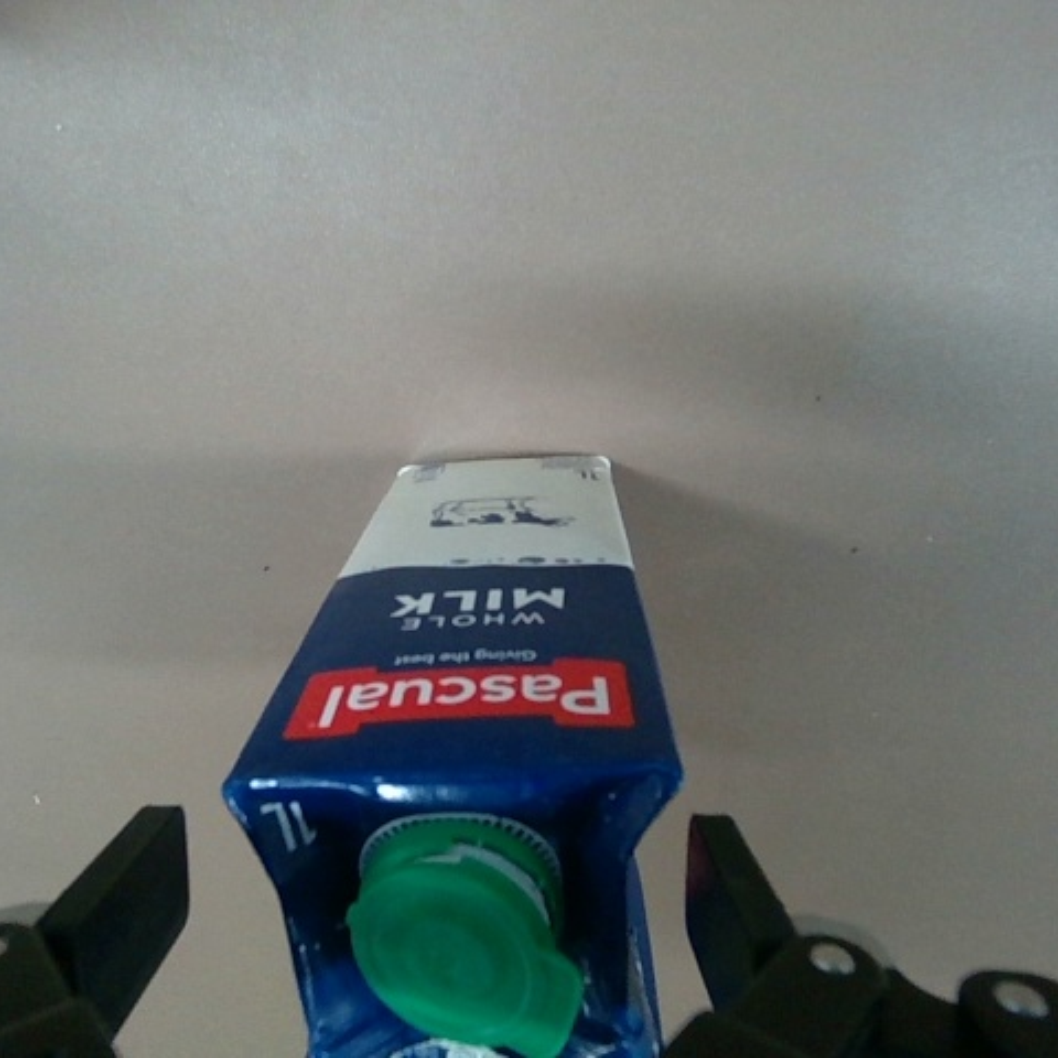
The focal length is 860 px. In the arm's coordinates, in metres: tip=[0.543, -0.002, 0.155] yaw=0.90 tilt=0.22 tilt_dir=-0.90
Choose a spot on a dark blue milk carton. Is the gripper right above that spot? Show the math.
Dark blue milk carton: at (448, 783)
Spot straight below the gripper: (438, 861)
Offset right in the image ≈ 0.007 m
Offset up in the image ≈ 0.040 m
Image right, in the arm's axes = (cos(yaw), sin(yaw)) = (cos(0.90), sin(0.90)) = (0.622, 0.783)
Image up, in the arm's axes = (-sin(yaw), cos(yaw)) = (-0.783, 0.622)
Move = offset right * image right + offset up * image up = 0.007 * (0.622, 0.783) + 0.040 * (-0.783, 0.622) = (-0.027, 0.030) m
Goal = tip + move = (0.543, -0.002) + (-0.027, 0.030) = (0.516, 0.028) m
Length of the move = sqrt((-0.027)^2 + 0.030^2) = 0.040 m
Lined up (within 0.02 m)? 0.040 >= 0.02, so no
